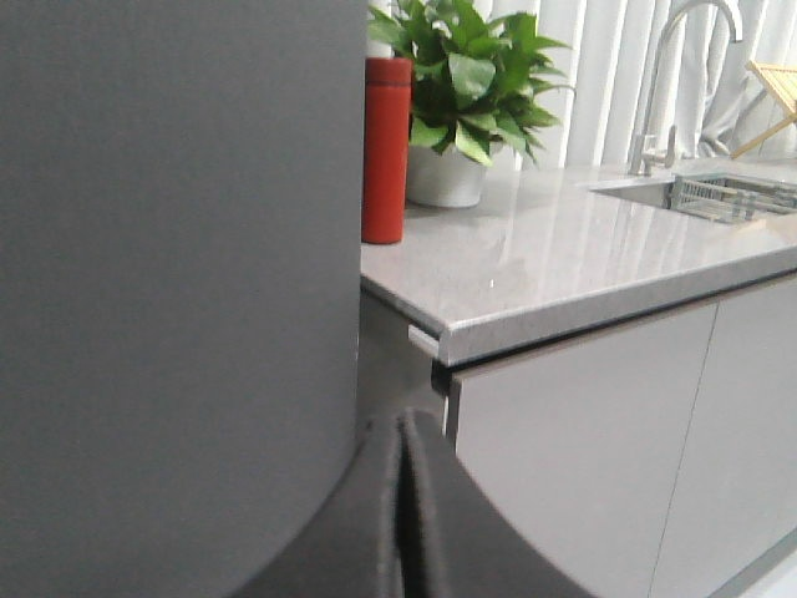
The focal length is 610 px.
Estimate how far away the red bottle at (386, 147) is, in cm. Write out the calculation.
Actual span ~ 24.0 cm
Edges: (383, 243), (389, 59)
Span in pixels = sqrt((389 - 383)**2 + (243 - 59)**2) = 184 px
Depth = focal length * actual span / span in pixels = 610 * 24.0 / 184 = 79.6 cm
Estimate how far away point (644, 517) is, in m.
0.969
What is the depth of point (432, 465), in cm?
9.1
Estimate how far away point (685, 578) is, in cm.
112.5
